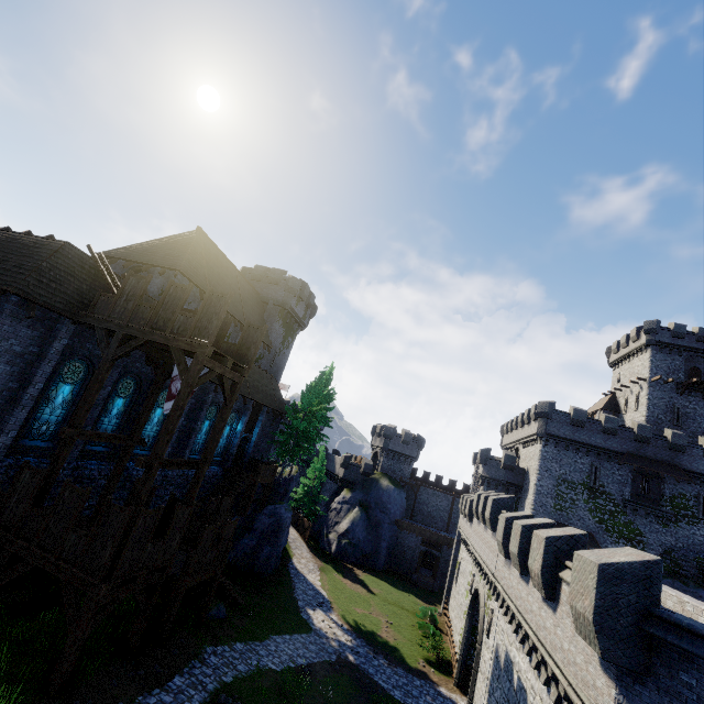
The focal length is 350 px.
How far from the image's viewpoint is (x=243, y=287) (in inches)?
1368

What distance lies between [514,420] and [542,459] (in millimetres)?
12315

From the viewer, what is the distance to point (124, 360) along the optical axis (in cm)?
1748

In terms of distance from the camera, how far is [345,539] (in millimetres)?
43125

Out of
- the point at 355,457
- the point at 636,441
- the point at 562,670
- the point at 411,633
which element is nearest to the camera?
the point at 562,670

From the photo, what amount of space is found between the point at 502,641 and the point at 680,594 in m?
8.22

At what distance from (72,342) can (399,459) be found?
44.8m

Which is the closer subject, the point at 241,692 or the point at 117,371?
the point at 241,692

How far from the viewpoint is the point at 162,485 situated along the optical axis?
71.5 feet

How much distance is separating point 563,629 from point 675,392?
1821 inches

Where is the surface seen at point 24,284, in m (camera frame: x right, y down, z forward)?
(-12.07, -2.50, 12.98)

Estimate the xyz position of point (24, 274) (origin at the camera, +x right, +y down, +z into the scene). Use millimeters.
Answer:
(-12413, -2942, 13352)

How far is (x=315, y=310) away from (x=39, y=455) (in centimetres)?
3256

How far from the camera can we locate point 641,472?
36062 millimetres

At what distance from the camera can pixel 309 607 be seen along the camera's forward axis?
27.7 m

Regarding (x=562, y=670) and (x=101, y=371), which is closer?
(x=562, y=670)

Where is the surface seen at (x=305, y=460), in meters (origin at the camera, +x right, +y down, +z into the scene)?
(-8.39, 19.45, 63.19)

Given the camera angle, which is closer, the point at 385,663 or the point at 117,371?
the point at 117,371

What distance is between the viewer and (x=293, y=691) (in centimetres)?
1650

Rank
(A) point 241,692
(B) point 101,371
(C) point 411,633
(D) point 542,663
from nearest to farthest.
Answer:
(D) point 542,663 < (B) point 101,371 < (A) point 241,692 < (C) point 411,633

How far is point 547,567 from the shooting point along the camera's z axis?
11.3m

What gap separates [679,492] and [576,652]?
37270 millimetres

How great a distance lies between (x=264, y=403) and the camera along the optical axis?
106 feet
